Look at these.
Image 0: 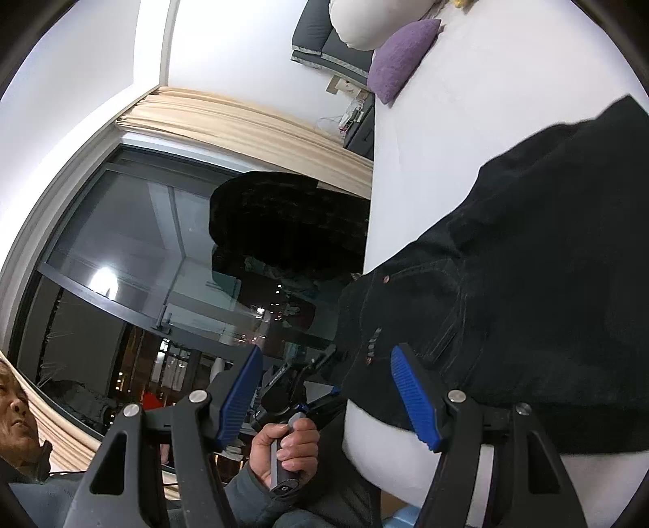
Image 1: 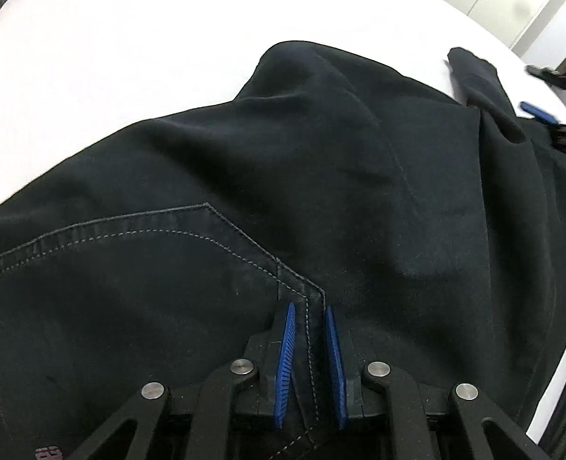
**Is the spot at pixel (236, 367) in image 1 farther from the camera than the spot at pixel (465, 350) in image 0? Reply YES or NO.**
NO

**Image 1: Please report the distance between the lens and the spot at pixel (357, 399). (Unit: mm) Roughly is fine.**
71

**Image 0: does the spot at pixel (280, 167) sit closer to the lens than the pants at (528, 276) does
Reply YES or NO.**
NO

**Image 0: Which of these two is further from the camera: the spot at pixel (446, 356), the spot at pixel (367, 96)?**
spot at pixel (367, 96)

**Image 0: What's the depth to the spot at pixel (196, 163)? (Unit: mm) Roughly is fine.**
1498

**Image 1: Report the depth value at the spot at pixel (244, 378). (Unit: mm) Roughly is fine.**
77

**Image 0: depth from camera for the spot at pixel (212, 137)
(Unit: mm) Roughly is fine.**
1375

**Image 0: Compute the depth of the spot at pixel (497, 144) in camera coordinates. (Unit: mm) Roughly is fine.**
192

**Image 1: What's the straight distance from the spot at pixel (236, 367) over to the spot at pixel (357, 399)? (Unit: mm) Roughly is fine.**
38

